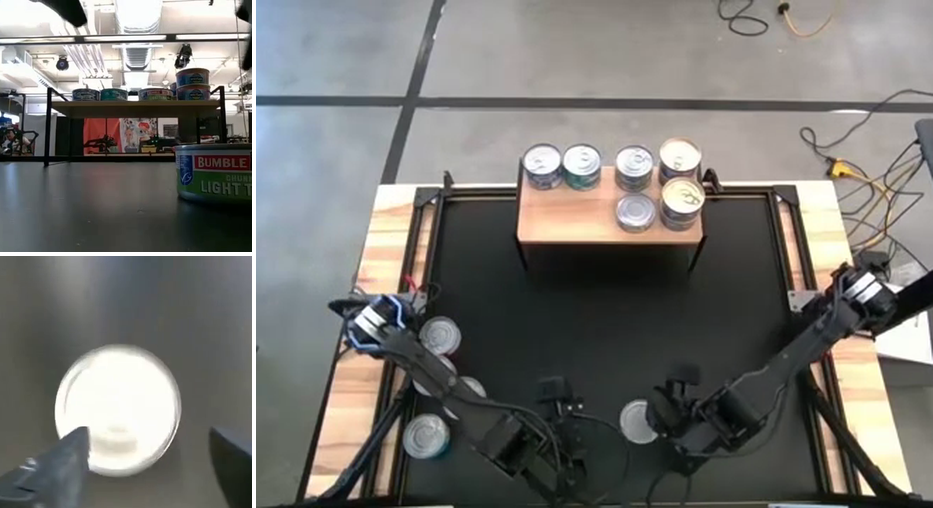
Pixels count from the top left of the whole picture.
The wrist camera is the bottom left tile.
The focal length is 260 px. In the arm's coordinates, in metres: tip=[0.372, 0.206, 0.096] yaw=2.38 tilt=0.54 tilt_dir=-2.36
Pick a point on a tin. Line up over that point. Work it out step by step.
Tin: pixel (117, 409)
Where the gripper would land: (142, 443)
Offset right in the image ≈ -0.020 m
Offset up in the image ≈ 0.027 m
Image right, in the arm's axes = (cos(yaw), sin(yaw)) = (cos(2.38), sin(2.38)) = (-0.724, 0.690)
Image up, in the arm's axes = (-sin(yaw), cos(yaw)) = (-0.690, -0.724)
Move = offset right × image right + offset up × image up = -0.020 × (-0.724, 0.690) + 0.027 × (-0.690, -0.724) = (-0.004, -0.033) m
New position = tip + move = (0.372, 0.206) + (-0.004, -0.033) = (0.368, 0.173) m
Distance to move = √((-0.004)² + (-0.033)²) = 0.033 m
Lined up to begin with (within 0.02 m)? 0.033 ≥ 0.02, so no
